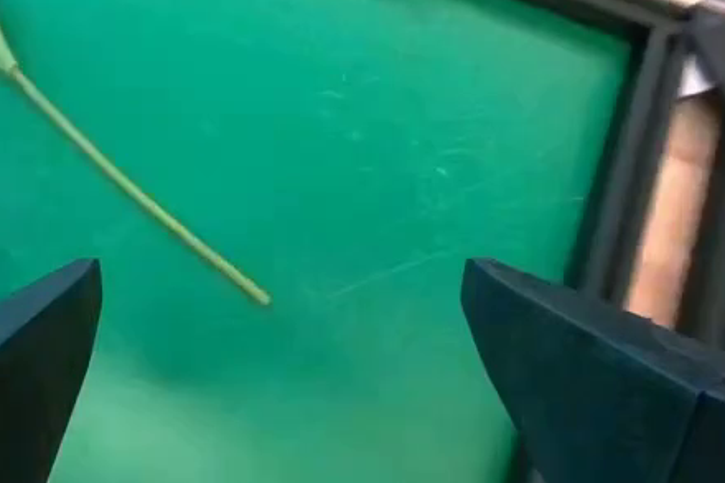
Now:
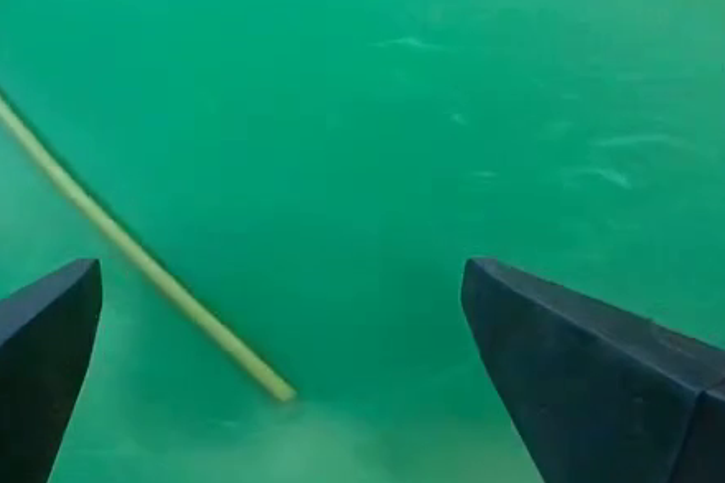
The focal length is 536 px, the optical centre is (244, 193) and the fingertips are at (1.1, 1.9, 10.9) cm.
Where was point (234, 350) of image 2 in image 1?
[229, 272]
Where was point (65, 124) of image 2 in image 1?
[111, 134]
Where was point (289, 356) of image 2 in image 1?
[265, 276]
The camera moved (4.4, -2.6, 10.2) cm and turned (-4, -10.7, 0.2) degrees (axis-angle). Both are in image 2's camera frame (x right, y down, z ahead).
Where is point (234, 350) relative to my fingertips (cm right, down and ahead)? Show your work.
Match in image 1: (229, 272)
Lens distortion: small
With the camera's turn undone = (229, 272) rotated by (4, 10.7, -0.2) degrees = (330, 235)
Disparity in y = 235 - 350 = -115 px
Pixels from centre = 235 - 193 = 42 px
Depth = (focal length * move down - pixels from centre * move ahead) / disparity = (536 * (-2.6) - 42 * 10.2) / (-115) = (-1393.6 - 428.4) / (-115) = -1822 / (-115) = 15.8 cm
Right of the camera = (x - centre x) * depth / focal length = (234 - 244) * 15.8 / 536 = -0.3 cm
Down from the camera = (y - centre y) * depth / focal length = (350 - 193) * 15.8 / 536 = 4.6 cm
From the fingertips = (right, down, depth) - fingertips = (-0.3, 4.6, 15.8) - (1.1, 1.9, 10.9) = (-1.4, 2.7, 4.9) cm
Would closing now pinch that exact spot? no
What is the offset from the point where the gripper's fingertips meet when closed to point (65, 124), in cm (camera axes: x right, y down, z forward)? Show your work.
Match in image 1: (111, 134)
Lens distortion: small
With the camera's turn undone = (111, 134) rotated by (4, 10.7, -0.2) degrees = (213, 98)
Disparity in x = 213 - 65 = 148 px
Pixels from centre = 213 - 244 = -31 px
Depth = (focal length * move right - pixels from centre * move ahead) / disparity = (536 * 4.4 - (-31) * 10.2) / 148 = (2358.4 - (-316.2)) / 148 = 2674.6 / 148 = 18.1 cm
Right of the camera = (x - centre x) * depth / focal length = (65 - 244) * 18.1 / 536 = -6.0 cm
Down from the camera = (y - centre y) * depth / focal length = (124 - 193) * 18.1 / 536 = -2.3 cm
From the fingertips = (right, down, depth) - fingertips = (-6.0, -2.3, 18.1) - (1.1, 1.9, 10.9) = (-7.1, -4.2, 7.2) cm
Would closing now pinch that exact spot? no
